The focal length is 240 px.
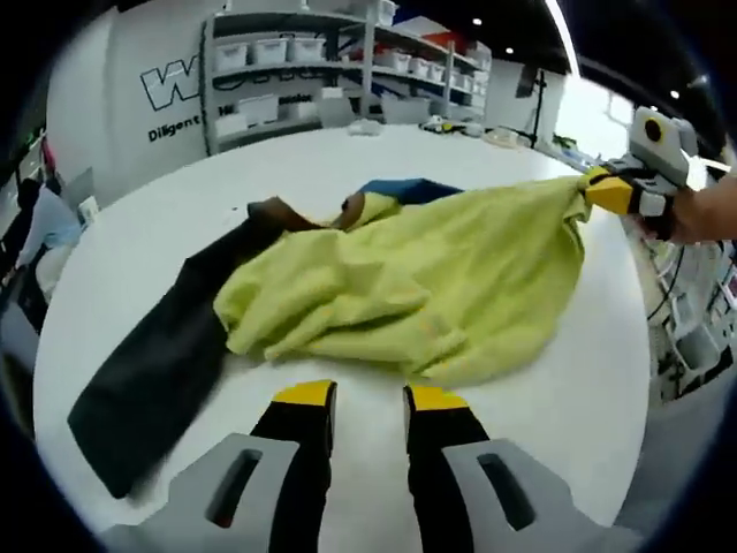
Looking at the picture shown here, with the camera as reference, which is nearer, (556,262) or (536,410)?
(536,410)

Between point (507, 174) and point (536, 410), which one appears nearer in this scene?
point (536, 410)

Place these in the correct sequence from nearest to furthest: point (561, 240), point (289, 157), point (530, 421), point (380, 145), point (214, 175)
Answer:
1. point (530, 421)
2. point (561, 240)
3. point (214, 175)
4. point (289, 157)
5. point (380, 145)

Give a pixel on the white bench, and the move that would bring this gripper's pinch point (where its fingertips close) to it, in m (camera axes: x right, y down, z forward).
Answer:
(553, 403), offset (0.140, 0.048, 0.005)

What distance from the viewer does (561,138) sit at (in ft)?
8.13

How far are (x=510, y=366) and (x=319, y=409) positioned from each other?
144mm

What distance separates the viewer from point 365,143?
27.04 inches

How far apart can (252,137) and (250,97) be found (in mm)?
498

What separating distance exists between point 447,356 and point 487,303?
4.8 centimetres

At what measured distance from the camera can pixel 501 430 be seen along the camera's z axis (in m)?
0.12

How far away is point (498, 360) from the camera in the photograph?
0.15 m

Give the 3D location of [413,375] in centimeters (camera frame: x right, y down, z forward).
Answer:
(2.7, 6.6, 15.1)

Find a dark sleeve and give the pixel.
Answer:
[161, 357]

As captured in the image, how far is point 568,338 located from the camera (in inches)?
6.87

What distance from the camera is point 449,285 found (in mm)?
163

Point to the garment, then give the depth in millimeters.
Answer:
[403, 294], 149 millimeters

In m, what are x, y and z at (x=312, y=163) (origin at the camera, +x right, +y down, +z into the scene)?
(-0.139, -0.257, 0.507)

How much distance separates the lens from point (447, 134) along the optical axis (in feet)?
3.43

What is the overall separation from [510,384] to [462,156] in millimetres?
711

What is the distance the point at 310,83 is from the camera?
205.4 centimetres
